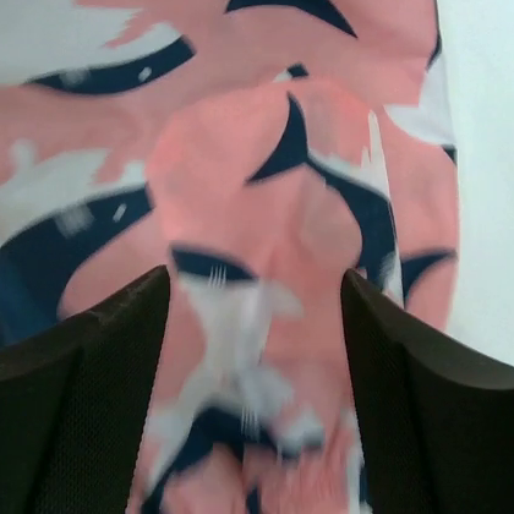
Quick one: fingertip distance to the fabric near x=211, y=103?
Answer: 0.105 m
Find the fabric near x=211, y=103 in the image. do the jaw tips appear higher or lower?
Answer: lower
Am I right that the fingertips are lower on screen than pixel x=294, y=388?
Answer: no
